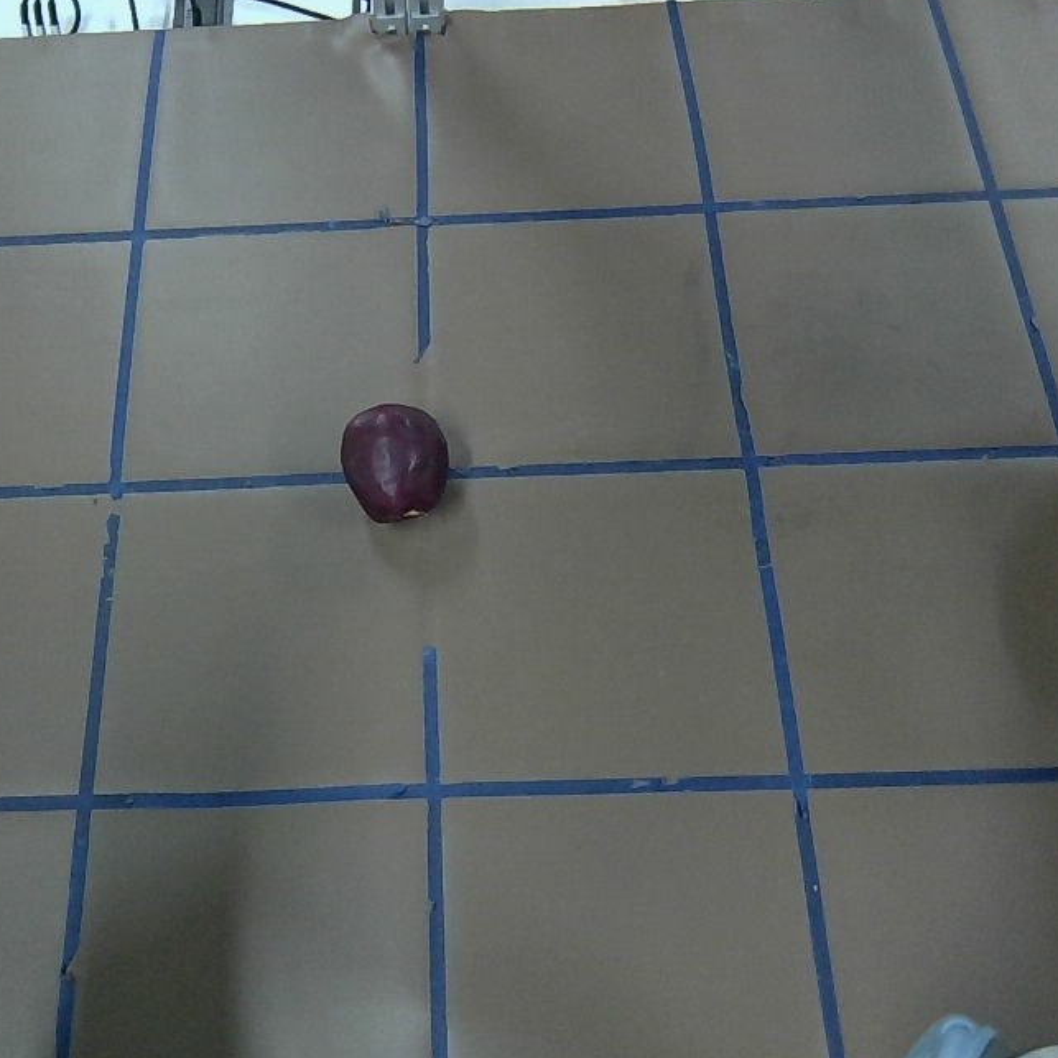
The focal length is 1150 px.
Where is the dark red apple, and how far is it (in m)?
(394, 458), 0.816 m
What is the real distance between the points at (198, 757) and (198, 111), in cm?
58.7
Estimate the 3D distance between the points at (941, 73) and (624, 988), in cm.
81.6
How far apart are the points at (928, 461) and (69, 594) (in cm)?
65.4
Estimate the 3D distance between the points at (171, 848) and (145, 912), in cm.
4.3
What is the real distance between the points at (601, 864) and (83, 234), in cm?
66.6
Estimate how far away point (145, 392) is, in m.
0.94
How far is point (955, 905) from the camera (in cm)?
73.9
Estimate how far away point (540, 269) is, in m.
0.95
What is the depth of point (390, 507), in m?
0.82
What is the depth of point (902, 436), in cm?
87.3
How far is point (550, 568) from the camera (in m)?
0.85
